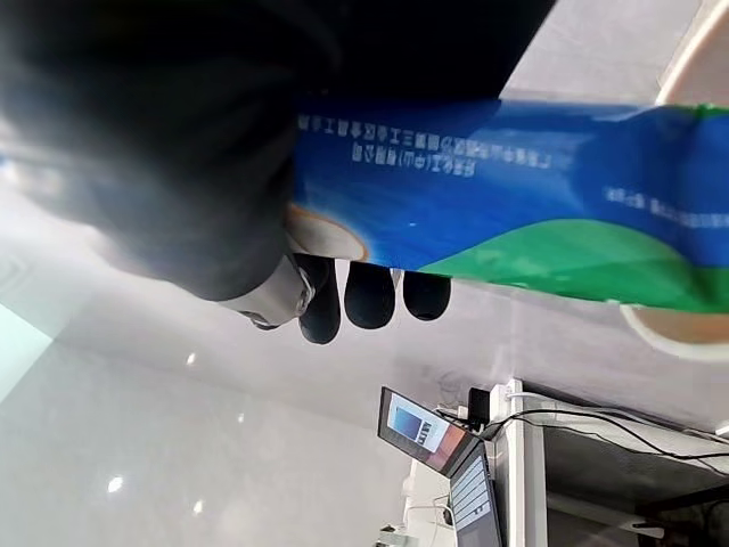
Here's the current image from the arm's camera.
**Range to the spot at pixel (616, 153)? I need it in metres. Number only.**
0.077

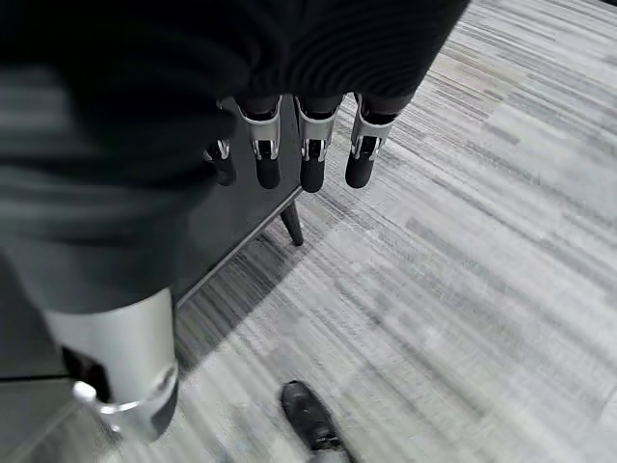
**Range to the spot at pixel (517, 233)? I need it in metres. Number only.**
0.600

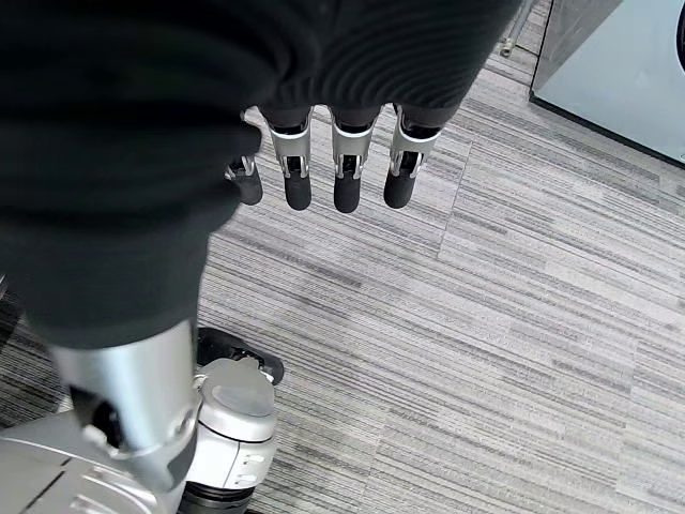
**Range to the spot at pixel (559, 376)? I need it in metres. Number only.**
0.647

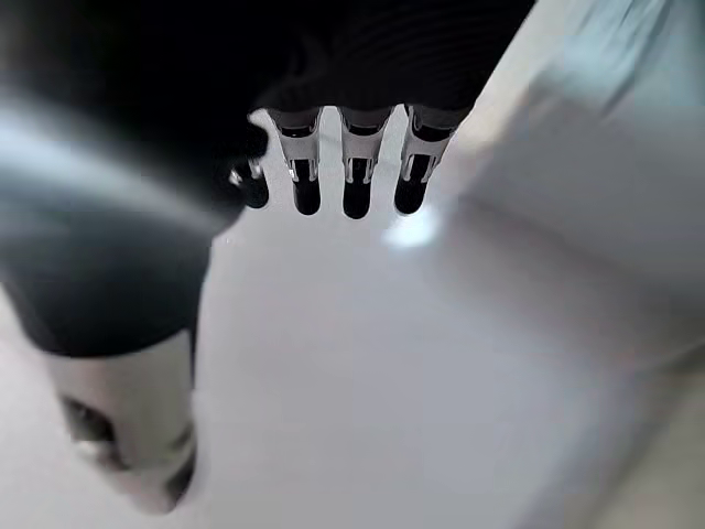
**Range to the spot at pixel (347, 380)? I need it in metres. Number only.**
0.693

